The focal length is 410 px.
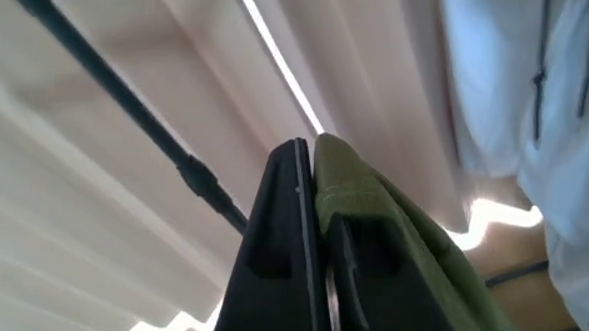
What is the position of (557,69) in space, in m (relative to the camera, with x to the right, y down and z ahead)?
(0.242, -0.089, 0.383)

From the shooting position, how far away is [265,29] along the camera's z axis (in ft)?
2.006

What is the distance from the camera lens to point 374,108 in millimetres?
821

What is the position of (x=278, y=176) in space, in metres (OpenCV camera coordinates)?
(-0.005, 0.003, 0.118)

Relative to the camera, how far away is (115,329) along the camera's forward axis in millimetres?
1330

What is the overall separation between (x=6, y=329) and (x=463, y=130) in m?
1.407

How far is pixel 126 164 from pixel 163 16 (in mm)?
309

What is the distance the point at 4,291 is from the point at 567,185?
50.00 inches

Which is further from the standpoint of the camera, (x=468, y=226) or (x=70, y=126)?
(x=468, y=226)

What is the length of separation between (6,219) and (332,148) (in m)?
0.967

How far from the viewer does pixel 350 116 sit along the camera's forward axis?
0.791 meters

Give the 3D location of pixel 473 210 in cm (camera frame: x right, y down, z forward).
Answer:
(48.5, 12.2, 112.0)

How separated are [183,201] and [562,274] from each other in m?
0.735

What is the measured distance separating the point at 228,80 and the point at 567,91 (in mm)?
503

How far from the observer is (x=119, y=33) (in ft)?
1.944

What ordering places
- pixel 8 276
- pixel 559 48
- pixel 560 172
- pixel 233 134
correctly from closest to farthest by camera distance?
pixel 559 48
pixel 560 172
pixel 233 134
pixel 8 276

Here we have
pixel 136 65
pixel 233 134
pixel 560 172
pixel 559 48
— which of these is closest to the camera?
pixel 559 48

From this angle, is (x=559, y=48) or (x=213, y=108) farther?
(x=213, y=108)

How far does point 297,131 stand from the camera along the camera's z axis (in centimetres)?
78.6

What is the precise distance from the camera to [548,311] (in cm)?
97.7

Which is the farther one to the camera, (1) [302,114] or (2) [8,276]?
(2) [8,276]

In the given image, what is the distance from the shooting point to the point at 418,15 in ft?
2.102

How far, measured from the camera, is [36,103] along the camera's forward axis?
64.2 centimetres
